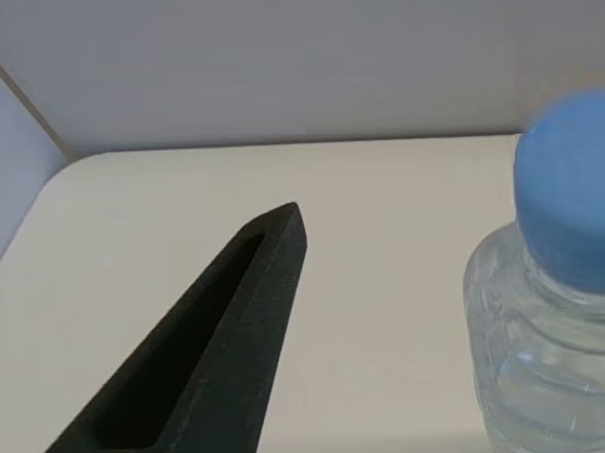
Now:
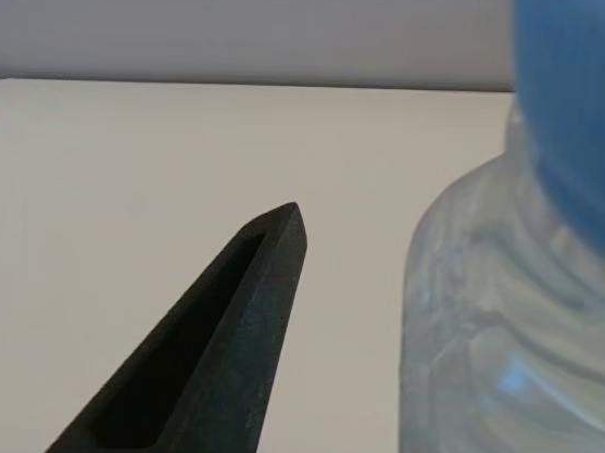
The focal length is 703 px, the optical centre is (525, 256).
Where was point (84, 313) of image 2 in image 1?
hidden
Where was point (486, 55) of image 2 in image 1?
[482, 112]
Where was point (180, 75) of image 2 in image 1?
[242, 139]
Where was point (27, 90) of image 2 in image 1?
[121, 161]
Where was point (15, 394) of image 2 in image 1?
hidden
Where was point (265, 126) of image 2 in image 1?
[314, 176]
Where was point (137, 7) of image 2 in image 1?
[209, 91]
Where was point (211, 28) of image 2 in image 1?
[267, 103]
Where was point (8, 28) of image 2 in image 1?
[107, 114]
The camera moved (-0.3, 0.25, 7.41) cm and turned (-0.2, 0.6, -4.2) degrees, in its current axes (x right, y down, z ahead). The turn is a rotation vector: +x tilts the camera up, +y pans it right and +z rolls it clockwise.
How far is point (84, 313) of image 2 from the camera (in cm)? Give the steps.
Match in image 1: hidden, so can't triangulate
Depth ≈ 22.9 cm
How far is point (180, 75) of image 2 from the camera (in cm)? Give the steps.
Match in image 1: (242, 139)
Lens distortion: small
With the camera's turn undone = (242, 139) rotated by (0.2, -0.6, 4.2) degrees = (243, 115)
Parallax in x = 243 - 180 = 63 px
Pixels from centre = 243 - 525 = -282 px
Depth = (focal length · move right - pixels from centre · move ahead) / parallax = (703 · (-0.3) - (-282) · 7.41) / 63 = (-210.9 - (-2089.62)) / 63 = 1878.72 / 63 = 29.8 cm
